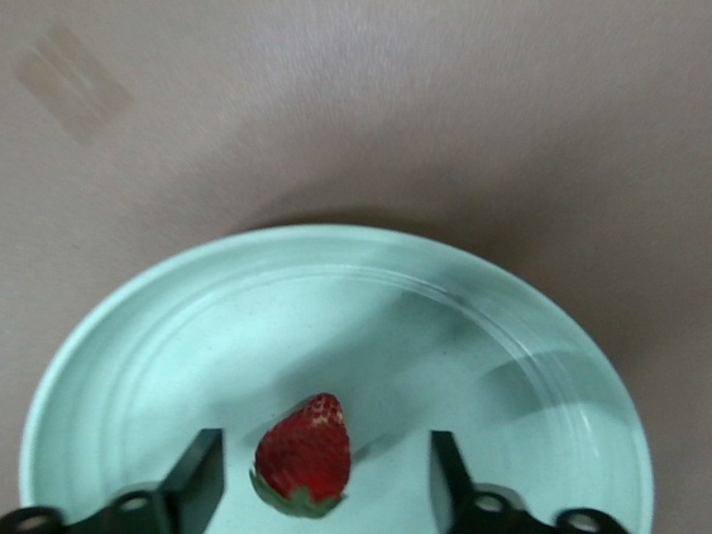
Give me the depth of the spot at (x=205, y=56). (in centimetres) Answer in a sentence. From the lens, the spot at (x=205, y=56) is about 13.9cm away.
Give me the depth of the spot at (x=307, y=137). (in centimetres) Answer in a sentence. From the lens, the spot at (x=307, y=137) is about 14.5cm away.
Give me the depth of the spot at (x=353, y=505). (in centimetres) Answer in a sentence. From the lens, the spot at (x=353, y=505) is about 17.6cm away.
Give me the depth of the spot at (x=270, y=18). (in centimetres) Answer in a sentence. From the lens, the spot at (x=270, y=18) is about 13.6cm away.
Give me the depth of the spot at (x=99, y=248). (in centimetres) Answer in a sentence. From the lens, the spot at (x=99, y=248) is about 15.8cm away.
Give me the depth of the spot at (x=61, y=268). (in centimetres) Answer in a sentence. From the lens, the spot at (x=61, y=268) is about 16.0cm away.
